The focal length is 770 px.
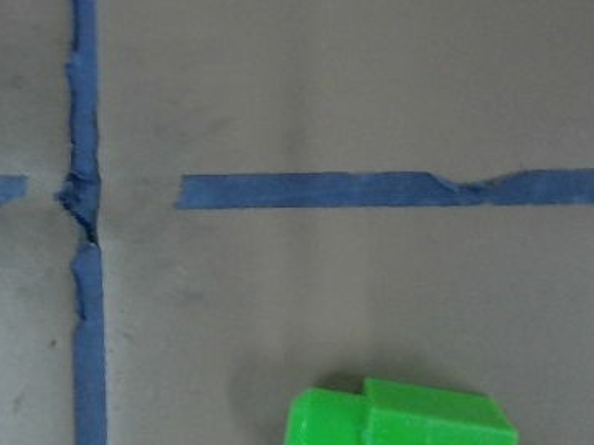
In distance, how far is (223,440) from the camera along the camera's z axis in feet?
0.75

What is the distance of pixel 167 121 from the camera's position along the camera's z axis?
0.729ft

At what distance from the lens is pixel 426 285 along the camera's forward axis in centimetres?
22.4

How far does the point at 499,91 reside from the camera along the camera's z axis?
22.0 centimetres

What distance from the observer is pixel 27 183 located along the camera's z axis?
225mm

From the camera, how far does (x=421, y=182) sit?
22.2 cm

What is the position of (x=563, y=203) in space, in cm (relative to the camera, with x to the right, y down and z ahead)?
(7.5, -0.5, 22.2)

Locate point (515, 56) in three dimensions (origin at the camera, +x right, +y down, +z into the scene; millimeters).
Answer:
(61, -46, 219)

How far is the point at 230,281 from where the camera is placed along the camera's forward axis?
0.23 metres

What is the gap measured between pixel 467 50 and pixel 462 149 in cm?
2.8

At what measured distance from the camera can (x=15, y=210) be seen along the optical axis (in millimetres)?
226

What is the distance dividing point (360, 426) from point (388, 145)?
0.258ft

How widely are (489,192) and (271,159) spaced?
6.3 cm

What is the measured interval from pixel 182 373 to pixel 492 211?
0.10 metres

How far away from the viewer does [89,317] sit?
0.746 ft

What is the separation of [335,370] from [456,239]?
5.2 cm

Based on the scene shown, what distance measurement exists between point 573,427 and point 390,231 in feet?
0.26

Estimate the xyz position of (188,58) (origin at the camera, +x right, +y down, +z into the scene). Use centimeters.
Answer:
(-3.1, -4.7, 22.1)
